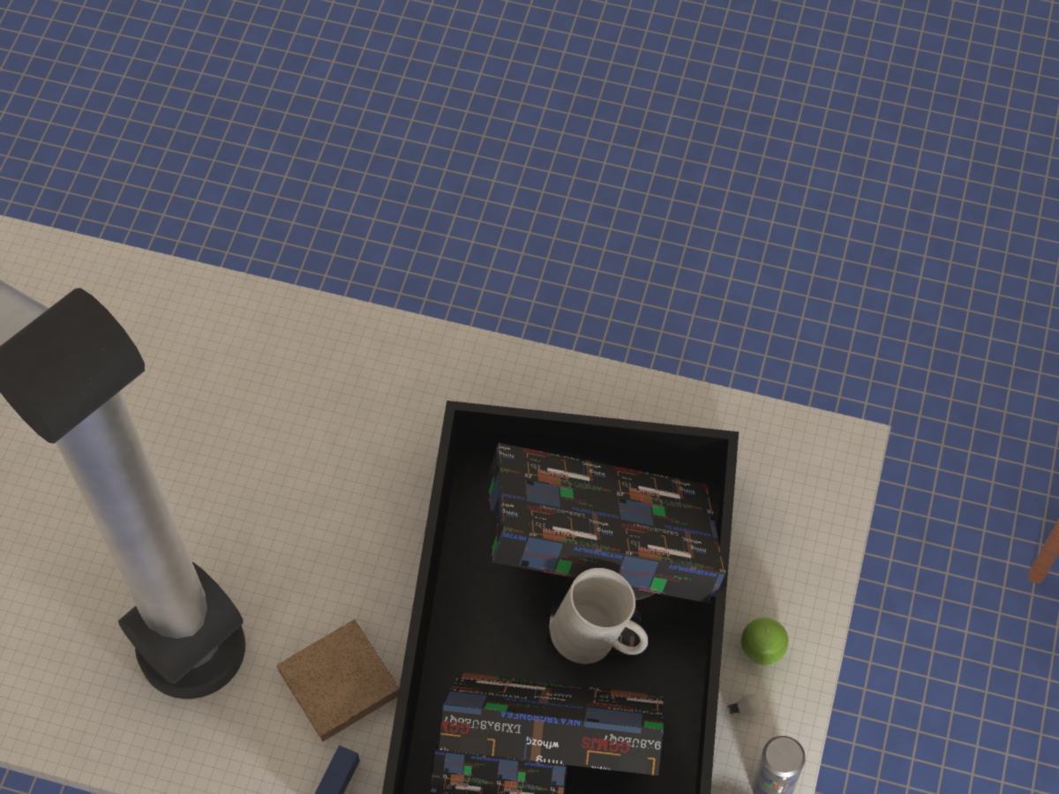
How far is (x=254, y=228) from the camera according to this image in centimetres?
362.3

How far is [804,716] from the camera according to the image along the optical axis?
2502mm

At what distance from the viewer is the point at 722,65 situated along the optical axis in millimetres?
3814

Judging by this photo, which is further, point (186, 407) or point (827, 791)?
point (827, 791)

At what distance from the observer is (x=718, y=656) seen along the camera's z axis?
241.6cm

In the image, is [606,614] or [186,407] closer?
[606,614]

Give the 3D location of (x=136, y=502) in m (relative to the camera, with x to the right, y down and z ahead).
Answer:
(-0.436, 0.117, 2.110)

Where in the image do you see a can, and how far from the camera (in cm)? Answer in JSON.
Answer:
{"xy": [779, 767], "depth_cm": 233.1}

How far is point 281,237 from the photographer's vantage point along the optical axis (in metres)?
3.612

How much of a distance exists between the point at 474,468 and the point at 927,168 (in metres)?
1.429

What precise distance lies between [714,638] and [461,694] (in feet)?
1.087

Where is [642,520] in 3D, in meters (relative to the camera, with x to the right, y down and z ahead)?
(0.148, 0.161, 2.493)

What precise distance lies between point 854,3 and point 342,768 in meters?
2.142

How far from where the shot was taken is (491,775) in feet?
7.762

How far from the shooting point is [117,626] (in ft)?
8.417

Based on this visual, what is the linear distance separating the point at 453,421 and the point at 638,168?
4.083 ft

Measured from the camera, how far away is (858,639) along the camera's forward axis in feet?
10.542

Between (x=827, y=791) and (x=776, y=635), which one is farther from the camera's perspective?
(x=827, y=791)
